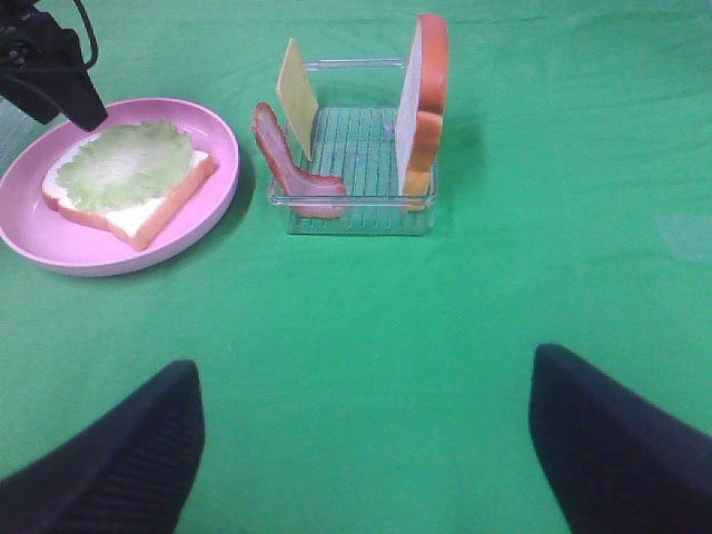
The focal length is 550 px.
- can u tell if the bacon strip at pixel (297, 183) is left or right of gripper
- Left
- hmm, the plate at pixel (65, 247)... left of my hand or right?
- Left
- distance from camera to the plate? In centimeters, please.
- 46.3 cm
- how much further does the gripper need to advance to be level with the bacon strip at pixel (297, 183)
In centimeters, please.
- 36.0 cm
